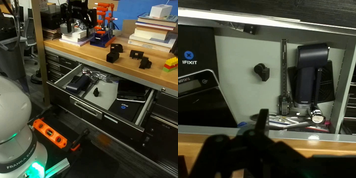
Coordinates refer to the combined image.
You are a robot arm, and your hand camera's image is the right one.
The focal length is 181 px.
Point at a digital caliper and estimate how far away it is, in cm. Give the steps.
Pixel: (284, 67)
Edges: (285, 39), (285, 115)
Apparent span = 115 − 39 = 76 px
Real span ≈ 22.1 cm
Distance from the camera = focal length × real span / apparent span = 181 × 22.1 / 76 = 52.6 cm
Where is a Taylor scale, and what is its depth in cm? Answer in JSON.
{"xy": [199, 104], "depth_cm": 48.8}
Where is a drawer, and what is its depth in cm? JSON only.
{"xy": [348, 84], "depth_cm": 48.3}
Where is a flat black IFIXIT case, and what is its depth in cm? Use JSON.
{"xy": [184, 36], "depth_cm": 43.4}
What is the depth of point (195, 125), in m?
0.51
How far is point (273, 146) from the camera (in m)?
0.09
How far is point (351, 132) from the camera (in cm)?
52.7
